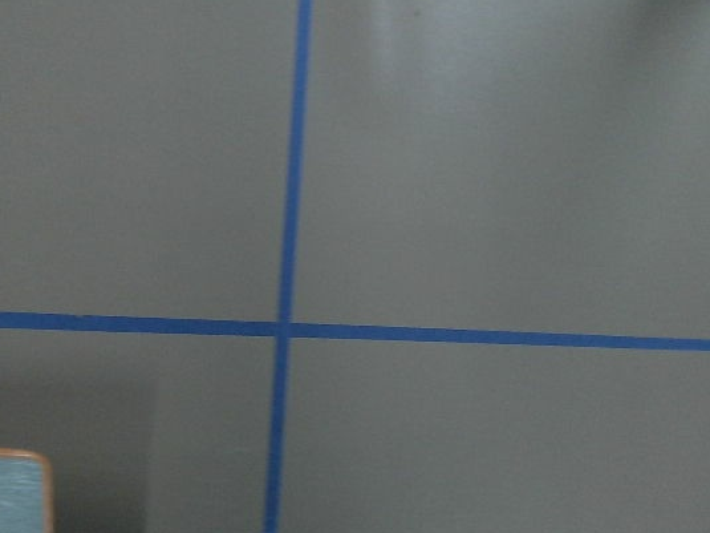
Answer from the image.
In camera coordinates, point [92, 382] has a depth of 38.5cm.
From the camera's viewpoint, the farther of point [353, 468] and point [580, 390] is point [580, 390].
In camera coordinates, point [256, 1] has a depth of 44.5cm.
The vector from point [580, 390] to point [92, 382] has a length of 37.1cm.
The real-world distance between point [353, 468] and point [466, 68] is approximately 31.9cm.
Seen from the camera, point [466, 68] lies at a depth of 49.7cm.
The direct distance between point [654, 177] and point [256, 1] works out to 36.5cm.
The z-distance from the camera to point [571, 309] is 50.9cm.
